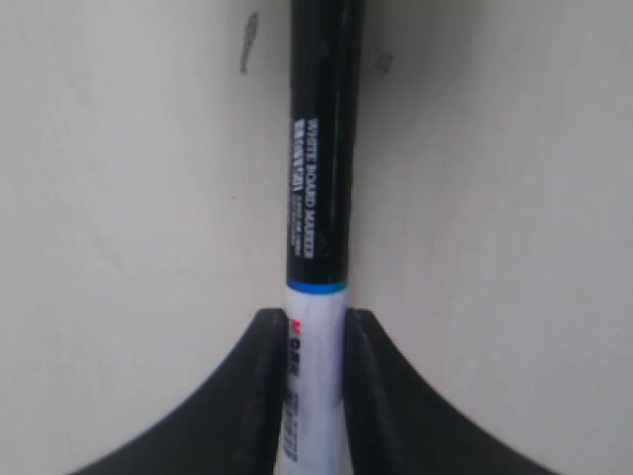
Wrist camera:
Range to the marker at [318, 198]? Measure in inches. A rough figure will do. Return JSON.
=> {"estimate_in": 4}
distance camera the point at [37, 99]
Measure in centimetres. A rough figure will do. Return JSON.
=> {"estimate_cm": 13}
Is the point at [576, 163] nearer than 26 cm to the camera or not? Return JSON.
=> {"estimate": true}
